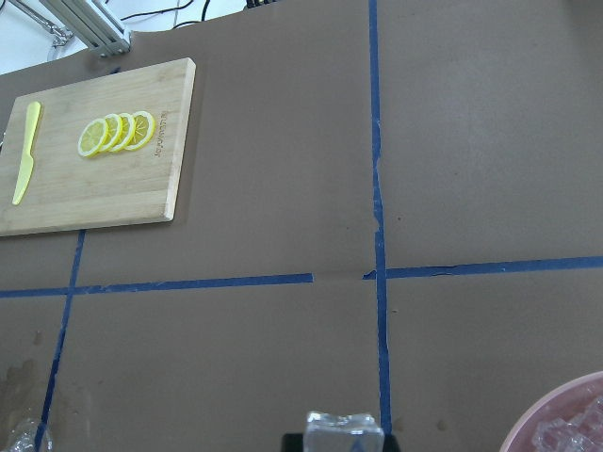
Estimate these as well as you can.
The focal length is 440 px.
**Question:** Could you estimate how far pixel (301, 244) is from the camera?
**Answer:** Approximately 47.8 centimeters.

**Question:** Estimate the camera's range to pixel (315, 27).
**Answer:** Roughly 57.8 centimeters from the viewpoint.

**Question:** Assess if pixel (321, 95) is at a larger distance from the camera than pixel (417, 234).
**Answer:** yes

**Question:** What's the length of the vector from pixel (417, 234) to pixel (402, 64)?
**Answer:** Looks like 21.2 centimeters.

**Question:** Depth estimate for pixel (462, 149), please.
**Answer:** Pixel (462, 149) sits about 45.6 centimeters away.

